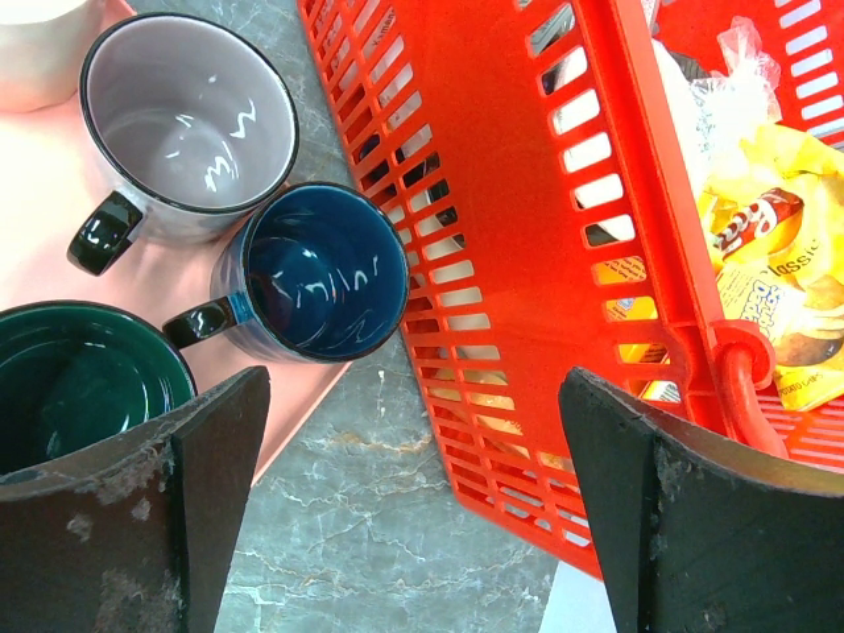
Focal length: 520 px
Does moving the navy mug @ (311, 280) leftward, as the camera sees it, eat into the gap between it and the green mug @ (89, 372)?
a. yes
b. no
a.
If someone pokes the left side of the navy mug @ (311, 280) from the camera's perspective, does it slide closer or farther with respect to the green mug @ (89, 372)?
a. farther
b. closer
a.
